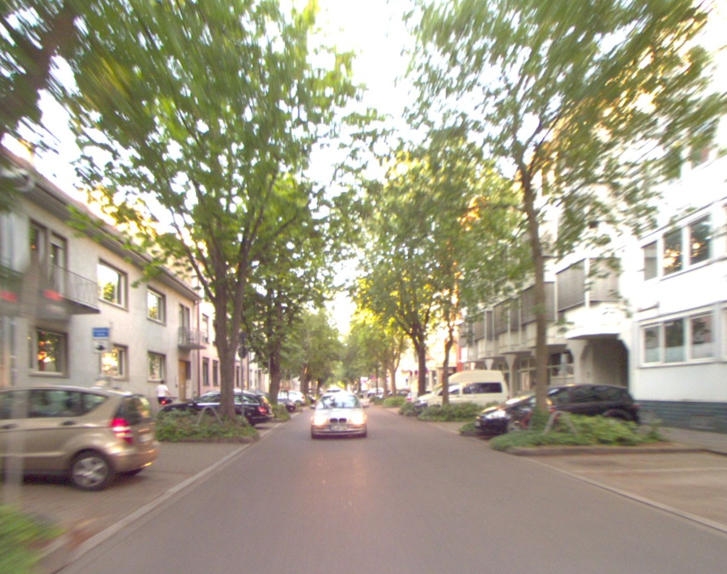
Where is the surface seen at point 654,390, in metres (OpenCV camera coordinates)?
(9.79, 3.55, 18.71)

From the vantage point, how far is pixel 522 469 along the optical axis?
10987mm

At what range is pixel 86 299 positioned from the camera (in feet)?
65.9

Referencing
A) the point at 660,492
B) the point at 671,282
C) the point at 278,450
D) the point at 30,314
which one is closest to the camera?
the point at 30,314

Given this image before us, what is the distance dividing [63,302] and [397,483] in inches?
488

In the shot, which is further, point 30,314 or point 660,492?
point 660,492

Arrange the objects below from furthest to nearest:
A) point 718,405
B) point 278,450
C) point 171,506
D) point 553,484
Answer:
point 718,405, point 278,450, point 553,484, point 171,506

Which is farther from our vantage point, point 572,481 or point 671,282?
point 671,282

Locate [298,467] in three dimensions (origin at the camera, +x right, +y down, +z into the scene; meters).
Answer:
(-1.38, 3.80, 11.10)

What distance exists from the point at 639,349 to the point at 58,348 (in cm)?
2022

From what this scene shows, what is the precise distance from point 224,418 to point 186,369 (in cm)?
1945

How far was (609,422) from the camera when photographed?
1363cm

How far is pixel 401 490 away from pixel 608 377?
1829 centimetres

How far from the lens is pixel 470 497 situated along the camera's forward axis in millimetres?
7943

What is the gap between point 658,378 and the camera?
1861cm

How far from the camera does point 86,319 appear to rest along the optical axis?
65.4 feet

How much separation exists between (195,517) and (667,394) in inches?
649

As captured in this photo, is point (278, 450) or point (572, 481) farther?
point (278, 450)

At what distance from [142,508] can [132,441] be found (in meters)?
1.19

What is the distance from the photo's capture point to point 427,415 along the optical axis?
25.1m

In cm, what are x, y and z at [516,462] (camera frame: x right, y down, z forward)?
(349, 400, 1221)

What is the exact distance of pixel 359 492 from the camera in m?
8.28

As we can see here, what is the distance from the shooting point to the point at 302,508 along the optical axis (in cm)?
714
